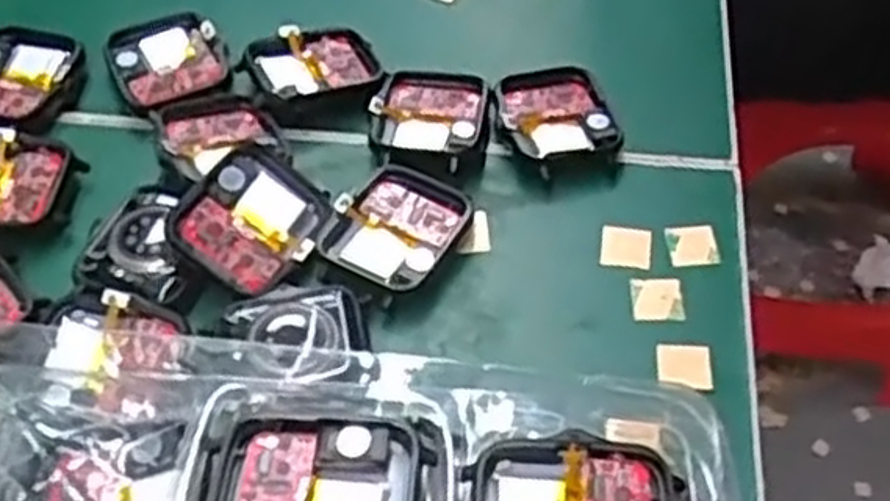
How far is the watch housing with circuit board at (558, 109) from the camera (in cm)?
36.6
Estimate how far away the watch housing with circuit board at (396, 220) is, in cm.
33.3
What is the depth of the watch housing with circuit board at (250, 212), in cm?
32.6
